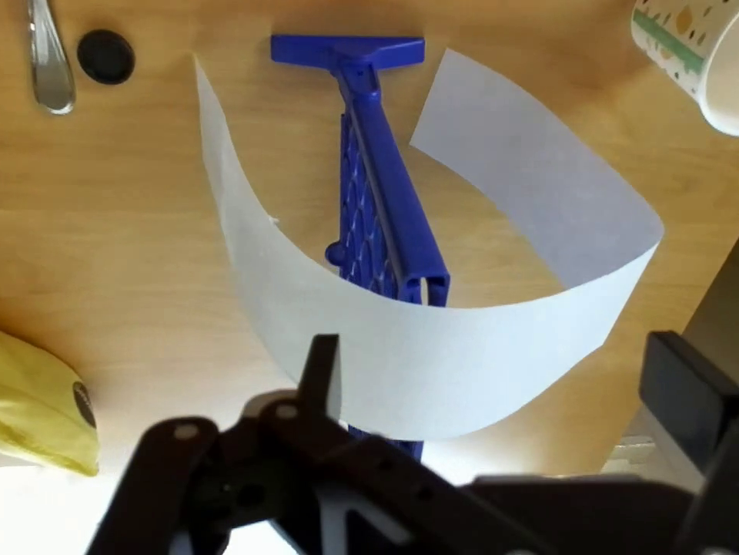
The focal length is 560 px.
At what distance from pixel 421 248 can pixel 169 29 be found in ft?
0.82

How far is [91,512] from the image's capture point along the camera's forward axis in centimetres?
66.7

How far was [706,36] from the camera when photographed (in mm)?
296

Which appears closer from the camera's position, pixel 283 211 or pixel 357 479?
pixel 357 479

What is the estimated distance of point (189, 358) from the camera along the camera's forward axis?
1.740 ft

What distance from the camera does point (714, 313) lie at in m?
1.10

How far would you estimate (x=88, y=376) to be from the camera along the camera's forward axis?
527mm

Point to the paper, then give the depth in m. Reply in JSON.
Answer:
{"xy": [432, 362], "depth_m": 0.203}

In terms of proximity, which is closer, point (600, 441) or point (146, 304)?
point (146, 304)

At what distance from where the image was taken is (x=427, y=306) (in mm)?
190

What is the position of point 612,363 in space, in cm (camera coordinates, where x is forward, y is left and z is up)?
(61.4, -26.8, -9.5)

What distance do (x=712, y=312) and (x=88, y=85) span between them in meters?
1.15

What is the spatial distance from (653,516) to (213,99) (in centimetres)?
30.6

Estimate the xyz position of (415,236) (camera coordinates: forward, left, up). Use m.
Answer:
(0.206, -0.017, 0.015)

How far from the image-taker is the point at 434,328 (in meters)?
0.19

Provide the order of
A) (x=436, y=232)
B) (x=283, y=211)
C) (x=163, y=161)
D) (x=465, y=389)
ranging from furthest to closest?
(x=436, y=232) > (x=283, y=211) > (x=163, y=161) > (x=465, y=389)

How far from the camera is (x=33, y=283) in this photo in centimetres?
45.4

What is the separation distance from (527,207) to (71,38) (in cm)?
29.4
